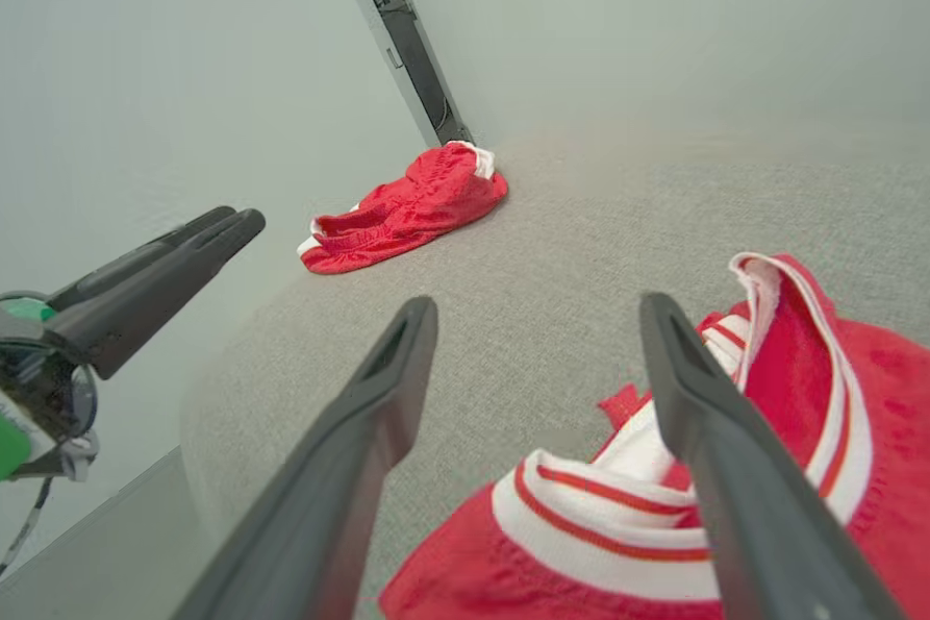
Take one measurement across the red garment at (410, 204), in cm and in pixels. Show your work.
True span: about 21.8 cm
Edges: (300, 256), (494, 165)
Span in the image = sqrt((494 - 300)^2 + (256 - 165)^2) = 214 px
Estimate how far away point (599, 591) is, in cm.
14.0
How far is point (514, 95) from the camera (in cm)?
106.7
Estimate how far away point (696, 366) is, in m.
0.09
